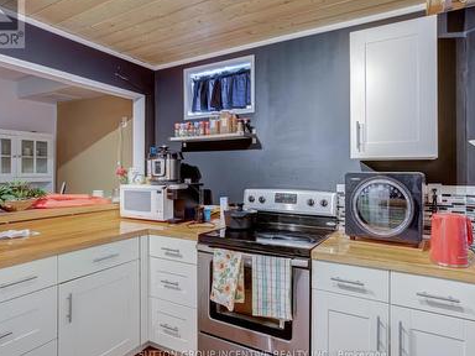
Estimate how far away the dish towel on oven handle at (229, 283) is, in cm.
167.0
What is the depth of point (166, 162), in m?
2.40
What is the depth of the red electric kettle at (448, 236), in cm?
131.3
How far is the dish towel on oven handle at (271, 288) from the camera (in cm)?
156.0
